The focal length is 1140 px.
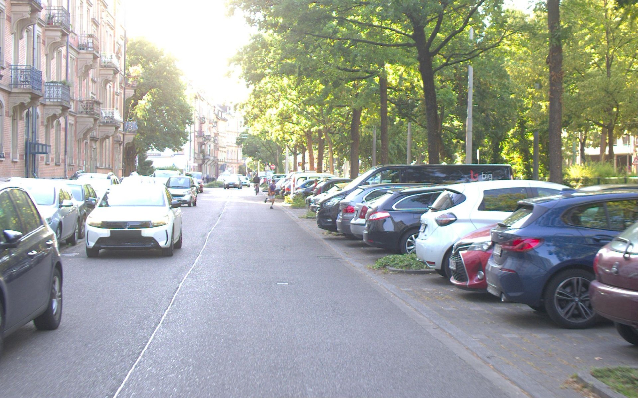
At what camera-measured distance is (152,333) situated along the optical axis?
11221 mm

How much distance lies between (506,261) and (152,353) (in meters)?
4.32

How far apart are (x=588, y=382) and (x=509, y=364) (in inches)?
54.9

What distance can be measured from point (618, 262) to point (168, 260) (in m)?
12.8

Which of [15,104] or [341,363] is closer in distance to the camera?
[341,363]

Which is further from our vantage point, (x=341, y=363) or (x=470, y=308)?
(x=470, y=308)

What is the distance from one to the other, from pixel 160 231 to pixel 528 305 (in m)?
11.3

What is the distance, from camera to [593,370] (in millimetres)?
9492

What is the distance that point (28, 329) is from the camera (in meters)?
9.72

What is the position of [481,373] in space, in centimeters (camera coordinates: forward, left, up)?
(944, -136, -148)

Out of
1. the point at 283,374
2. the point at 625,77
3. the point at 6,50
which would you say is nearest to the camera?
the point at 283,374

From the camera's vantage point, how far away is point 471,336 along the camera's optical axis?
11662 mm

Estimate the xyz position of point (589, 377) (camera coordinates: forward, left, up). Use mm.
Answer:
(9106, -2184, -1457)

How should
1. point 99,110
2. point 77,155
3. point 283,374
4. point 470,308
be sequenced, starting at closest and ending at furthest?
point 283,374, point 470,308, point 77,155, point 99,110

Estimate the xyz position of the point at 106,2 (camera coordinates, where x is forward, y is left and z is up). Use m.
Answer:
(72.96, 13.46, 12.26)

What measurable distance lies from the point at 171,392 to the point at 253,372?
40.2 inches

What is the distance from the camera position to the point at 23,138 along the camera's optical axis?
158ft

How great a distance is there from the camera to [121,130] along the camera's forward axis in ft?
244

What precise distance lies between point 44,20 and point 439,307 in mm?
37606

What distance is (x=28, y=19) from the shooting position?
4658 centimetres

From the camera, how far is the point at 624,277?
32.1 feet

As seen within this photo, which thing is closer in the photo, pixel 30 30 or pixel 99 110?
pixel 30 30

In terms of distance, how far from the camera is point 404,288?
55.7 feet
